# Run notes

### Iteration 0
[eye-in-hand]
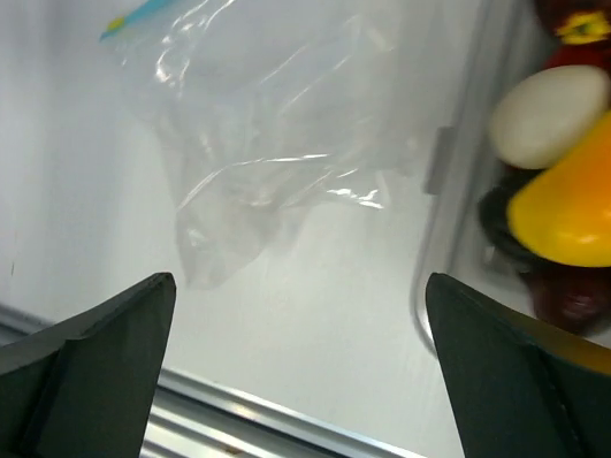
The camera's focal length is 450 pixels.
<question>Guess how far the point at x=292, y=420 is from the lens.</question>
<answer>37.4 centimeters</answer>
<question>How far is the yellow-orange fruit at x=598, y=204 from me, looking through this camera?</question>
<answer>19.9 centimeters</answer>
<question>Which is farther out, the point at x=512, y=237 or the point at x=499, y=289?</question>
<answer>the point at x=499, y=289</answer>

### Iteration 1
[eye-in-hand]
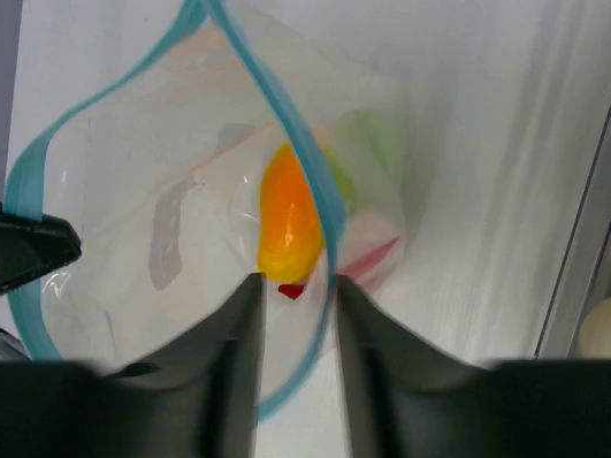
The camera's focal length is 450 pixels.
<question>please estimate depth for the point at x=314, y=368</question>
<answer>38.0 centimeters</answer>
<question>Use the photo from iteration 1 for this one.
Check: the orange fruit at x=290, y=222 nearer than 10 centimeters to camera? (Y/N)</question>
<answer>N</answer>
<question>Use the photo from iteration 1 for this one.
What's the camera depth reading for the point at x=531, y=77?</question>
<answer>29.3 centimeters</answer>
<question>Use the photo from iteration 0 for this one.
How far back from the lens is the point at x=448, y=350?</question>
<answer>12.9 centimeters</answer>
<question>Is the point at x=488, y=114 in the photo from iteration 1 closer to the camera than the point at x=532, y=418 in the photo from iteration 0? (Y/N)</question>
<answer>N</answer>
